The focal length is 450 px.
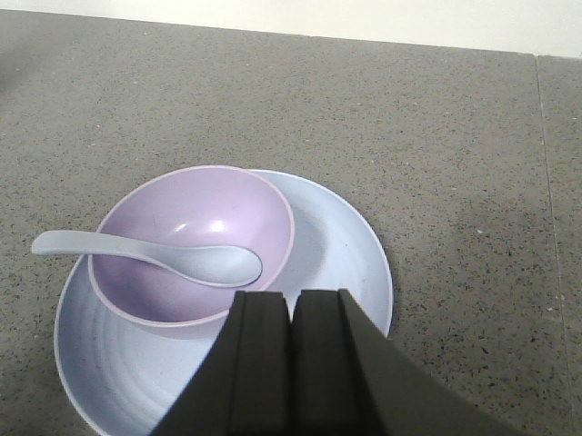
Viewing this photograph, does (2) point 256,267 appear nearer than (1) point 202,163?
Yes

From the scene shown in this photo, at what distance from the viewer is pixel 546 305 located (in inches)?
12.50

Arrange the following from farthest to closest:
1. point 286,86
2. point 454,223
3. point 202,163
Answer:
point 286,86 → point 202,163 → point 454,223

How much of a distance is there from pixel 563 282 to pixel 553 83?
270 millimetres

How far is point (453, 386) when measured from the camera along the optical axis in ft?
0.926

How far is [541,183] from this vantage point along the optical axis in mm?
397

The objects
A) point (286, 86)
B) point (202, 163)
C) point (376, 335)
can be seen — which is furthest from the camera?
point (286, 86)

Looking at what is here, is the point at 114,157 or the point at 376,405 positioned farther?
the point at 114,157

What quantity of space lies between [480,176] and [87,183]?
1.189 ft

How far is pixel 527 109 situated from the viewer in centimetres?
47.0

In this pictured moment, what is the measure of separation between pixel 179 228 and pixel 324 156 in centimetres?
15.8

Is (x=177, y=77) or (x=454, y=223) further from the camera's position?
(x=177, y=77)

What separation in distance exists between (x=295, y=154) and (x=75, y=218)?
0.679ft

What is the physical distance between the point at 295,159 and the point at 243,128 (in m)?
0.076

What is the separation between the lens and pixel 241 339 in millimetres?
90

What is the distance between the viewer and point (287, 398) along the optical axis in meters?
0.075

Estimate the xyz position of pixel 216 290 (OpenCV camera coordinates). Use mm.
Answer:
(-54, 63, 328)

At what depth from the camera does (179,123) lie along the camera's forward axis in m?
0.486

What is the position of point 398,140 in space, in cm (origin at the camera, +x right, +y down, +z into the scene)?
(10.6, -6.3, 44.6)

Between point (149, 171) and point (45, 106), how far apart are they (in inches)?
7.41

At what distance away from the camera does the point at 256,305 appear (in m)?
0.103

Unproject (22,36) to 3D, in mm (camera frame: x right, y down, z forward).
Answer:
(-388, -242, 654)

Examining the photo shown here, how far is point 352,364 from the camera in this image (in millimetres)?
85
